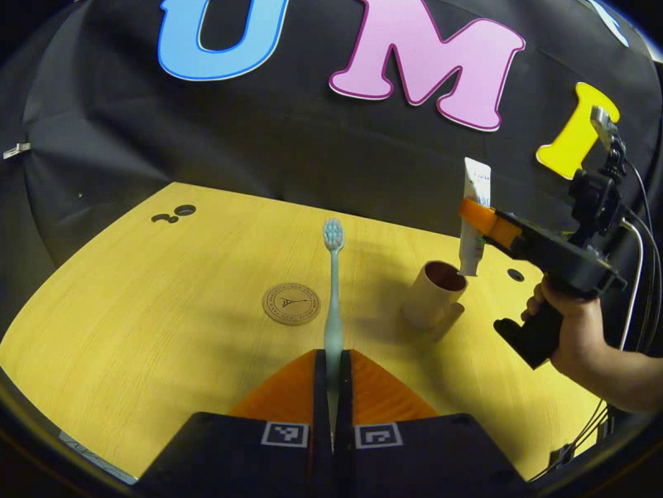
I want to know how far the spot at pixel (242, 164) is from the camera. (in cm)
~56.8 cm
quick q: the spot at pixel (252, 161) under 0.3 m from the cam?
no
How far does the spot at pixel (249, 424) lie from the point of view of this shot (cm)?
~6.6 cm
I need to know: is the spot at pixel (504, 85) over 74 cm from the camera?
no
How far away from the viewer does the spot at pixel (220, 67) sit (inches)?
~14.6 in
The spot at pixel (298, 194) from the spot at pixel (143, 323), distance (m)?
~0.466 m
